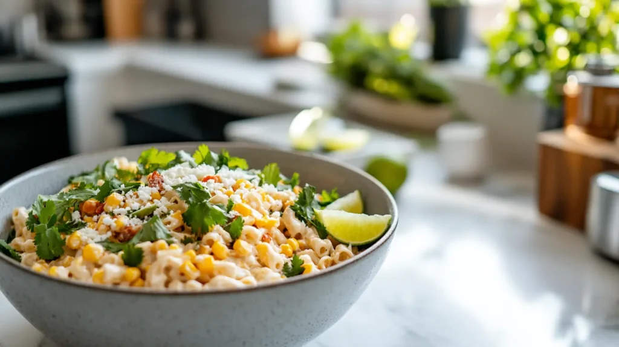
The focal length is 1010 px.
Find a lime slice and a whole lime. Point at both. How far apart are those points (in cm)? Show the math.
Lime slice: at (353, 225), depth ≈ 79.7 cm
Whole lime: at (388, 171), depth ≈ 107.3 cm
Offset in the image plane ≈ 6.5 cm
Depth offset = 107.3 − 79.7 = 27.6 cm
Distance = √(offset in the image plane² + depth offset²) = √(6.5² + 27.6²) = 28.4 cm
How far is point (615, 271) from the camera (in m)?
0.936
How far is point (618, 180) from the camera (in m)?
0.944
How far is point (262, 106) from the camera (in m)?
1.588
